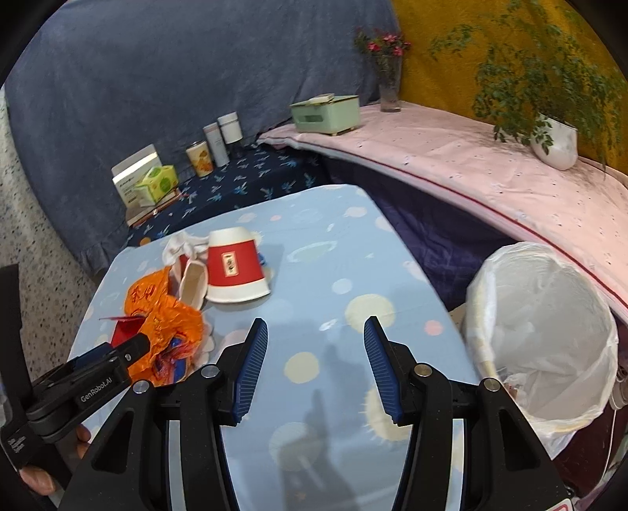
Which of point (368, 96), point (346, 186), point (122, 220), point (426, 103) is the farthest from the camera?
point (368, 96)

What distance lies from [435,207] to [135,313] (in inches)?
27.32

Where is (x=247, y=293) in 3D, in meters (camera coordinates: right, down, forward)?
(-0.081, 0.033, 0.278)

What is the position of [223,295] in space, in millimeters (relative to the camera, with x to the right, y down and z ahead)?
(-110, 37, 276)

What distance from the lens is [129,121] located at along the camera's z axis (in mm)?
595

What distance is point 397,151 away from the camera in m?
0.46

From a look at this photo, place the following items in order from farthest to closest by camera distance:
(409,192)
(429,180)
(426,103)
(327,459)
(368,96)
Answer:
(368,96) → (426,103) → (409,192) → (429,180) → (327,459)

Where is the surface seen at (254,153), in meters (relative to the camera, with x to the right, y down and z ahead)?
(-0.260, -0.467, 0.932)

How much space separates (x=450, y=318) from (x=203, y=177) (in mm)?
939

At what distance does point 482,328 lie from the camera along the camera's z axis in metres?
0.19

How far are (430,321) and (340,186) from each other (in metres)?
0.35

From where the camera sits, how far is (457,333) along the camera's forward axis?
0.697 feet

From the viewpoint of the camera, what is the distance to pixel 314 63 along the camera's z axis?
812 millimetres

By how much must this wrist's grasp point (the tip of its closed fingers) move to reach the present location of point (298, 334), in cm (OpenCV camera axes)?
(-2.0, 3.8, 12.3)

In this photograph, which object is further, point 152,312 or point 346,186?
point 346,186

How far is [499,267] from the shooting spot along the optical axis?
0.24m

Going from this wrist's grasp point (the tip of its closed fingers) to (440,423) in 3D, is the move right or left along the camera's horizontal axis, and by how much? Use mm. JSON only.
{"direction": "right", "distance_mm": 34}

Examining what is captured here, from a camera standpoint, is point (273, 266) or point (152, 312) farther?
point (273, 266)

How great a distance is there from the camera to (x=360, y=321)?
250mm

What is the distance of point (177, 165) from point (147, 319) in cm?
84.8

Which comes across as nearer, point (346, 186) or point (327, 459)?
point (327, 459)

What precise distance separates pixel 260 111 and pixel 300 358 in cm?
101.6

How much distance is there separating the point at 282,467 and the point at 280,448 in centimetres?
2.0

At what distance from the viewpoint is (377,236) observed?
0.35 metres

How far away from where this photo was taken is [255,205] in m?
0.49

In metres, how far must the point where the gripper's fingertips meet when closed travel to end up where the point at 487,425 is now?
0.10

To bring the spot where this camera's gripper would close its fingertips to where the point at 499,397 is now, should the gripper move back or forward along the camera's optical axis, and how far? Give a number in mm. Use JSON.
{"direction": "back", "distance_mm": 75}
